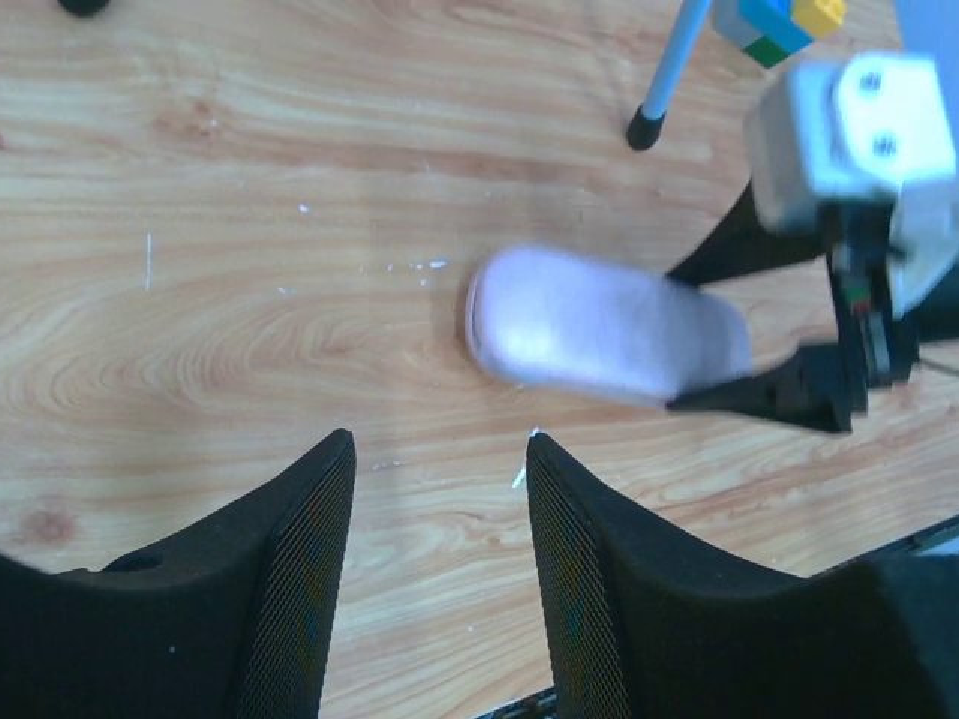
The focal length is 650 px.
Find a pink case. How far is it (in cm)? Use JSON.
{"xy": [585, 325], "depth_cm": 30.2}
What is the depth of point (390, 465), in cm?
29.0
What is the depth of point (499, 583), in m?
0.307
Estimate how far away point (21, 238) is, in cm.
23.3
